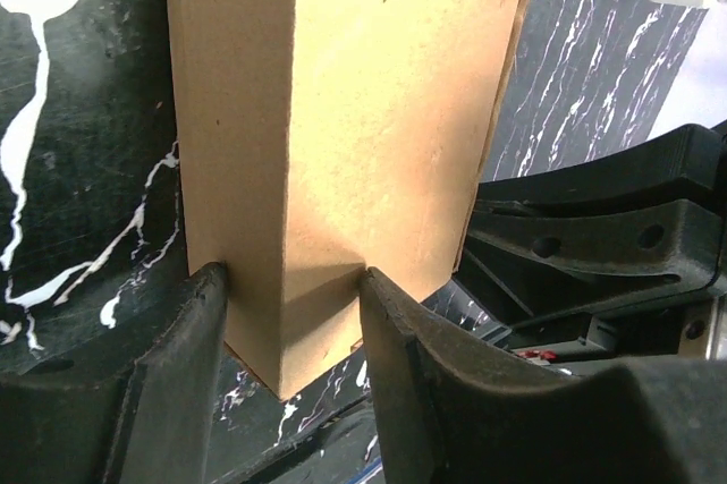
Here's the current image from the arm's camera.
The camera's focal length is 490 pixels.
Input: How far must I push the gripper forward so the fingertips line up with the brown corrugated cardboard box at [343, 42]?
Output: ~0.4in.
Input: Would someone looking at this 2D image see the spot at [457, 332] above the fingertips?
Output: No.
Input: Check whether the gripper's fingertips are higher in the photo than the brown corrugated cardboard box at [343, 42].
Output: No.
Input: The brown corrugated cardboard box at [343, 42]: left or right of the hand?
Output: Right.
